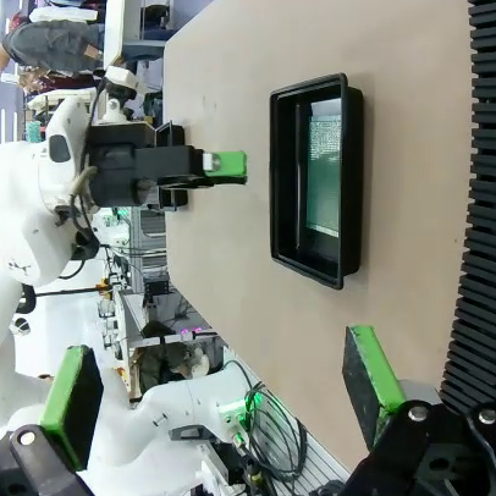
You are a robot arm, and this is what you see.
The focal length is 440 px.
Prompt: So how far away from us is the black tray in this picture? Tell me briefly.
Response: I'd say 17.6 inches.

Prompt: Measure the black tray for me, longest side. Tell me briefly.
Response: Around 7.6 inches, longest side.

